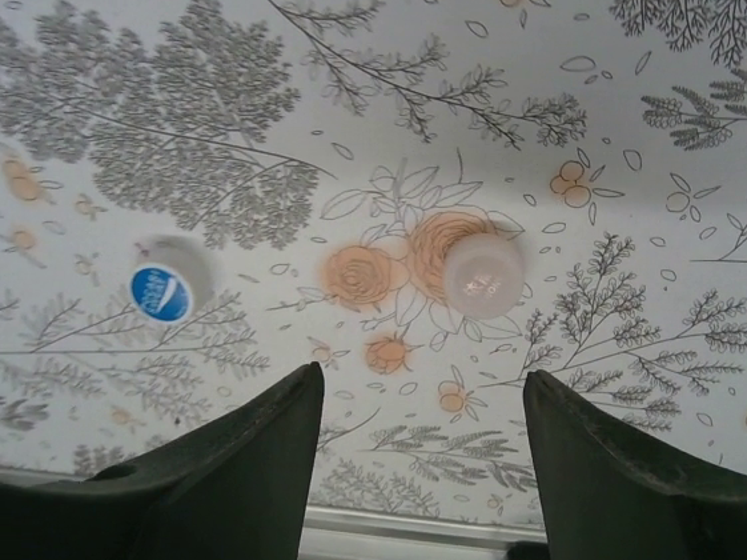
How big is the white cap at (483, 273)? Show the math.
Real span ≈ 3.4 cm
Opposite edges: (483, 234), (483, 319)
Span in pixels = 319 - 234 = 85 px
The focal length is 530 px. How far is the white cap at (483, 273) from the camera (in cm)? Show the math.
Depth = focal length · real span / span in pixels = 530 · 3.4 / 85 = 21.2 cm
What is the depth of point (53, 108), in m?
0.197
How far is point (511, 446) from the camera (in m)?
0.254
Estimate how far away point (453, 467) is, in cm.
26.3
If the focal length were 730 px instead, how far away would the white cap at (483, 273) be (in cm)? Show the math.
Depth = focal length · real span / span in pixels = 730 · 3.4 / 85 = 29.2 cm
